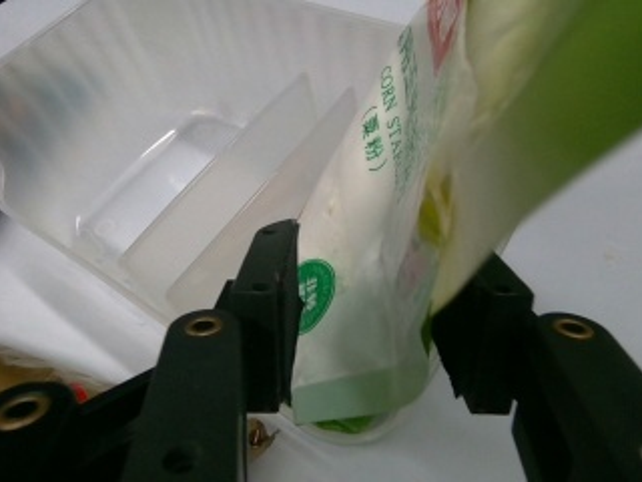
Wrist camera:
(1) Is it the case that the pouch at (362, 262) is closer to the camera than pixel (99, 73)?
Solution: Yep.
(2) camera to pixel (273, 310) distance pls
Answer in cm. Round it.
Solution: 8 cm.
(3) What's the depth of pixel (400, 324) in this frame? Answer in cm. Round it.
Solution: 9 cm.
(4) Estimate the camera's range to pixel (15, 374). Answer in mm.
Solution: 188 mm.
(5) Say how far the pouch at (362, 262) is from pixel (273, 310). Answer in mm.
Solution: 52 mm.
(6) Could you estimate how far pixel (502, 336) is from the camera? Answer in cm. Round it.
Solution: 8 cm.
